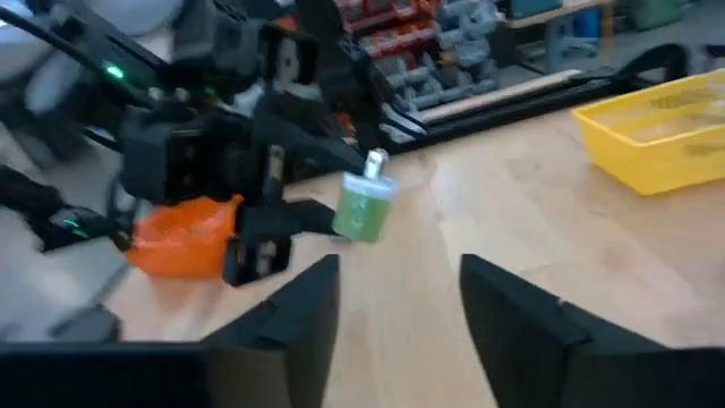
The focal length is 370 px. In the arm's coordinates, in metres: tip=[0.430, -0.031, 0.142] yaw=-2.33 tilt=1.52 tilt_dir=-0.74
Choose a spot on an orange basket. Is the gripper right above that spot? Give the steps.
Orange basket: pixel (197, 243)
Going straight down, the gripper lands: below the picture
Offset right in the picture ≈ -0.228 m
Offset up in the picture ≈ 0.259 m
Picture right, in the arm's axes = (cos(yaw), sin(yaw)) = (cos(-2.33), sin(-2.33)) = (-0.688, -0.725)
Picture up, in the arm's axes = (-sin(yaw), cos(yaw)) = (0.725, -0.688)
Move = offset right × picture right + offset up × picture up = -0.228 × (-0.688, -0.725) + 0.259 × (0.725, -0.688) = (0.345, -0.013) m
New position = tip + move = (0.430, -0.031) + (0.345, -0.013) = (0.775, -0.044) m
Distance to move = √(0.345² + (-0.013)²) = 0.345 m
Lined up (within 0.02 m)? 0.345 ≥ 0.02, so no
